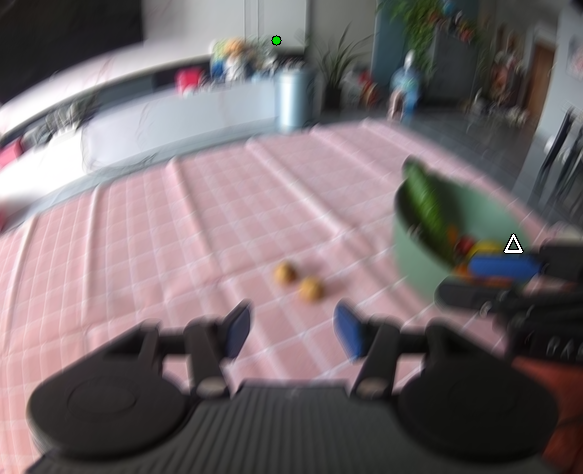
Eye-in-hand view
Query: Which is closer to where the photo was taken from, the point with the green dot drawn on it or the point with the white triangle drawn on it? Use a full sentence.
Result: Of the point with the green dot drawn on it and the point with the white triangle drawn on it, the one in front from the camera's view is the point with the white triangle drawn on it.
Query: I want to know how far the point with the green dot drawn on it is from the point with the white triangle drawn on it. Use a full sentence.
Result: The estimated distance from the point with the white triangle drawn on it to the point with the green dot drawn on it is 203.9 centimeters.
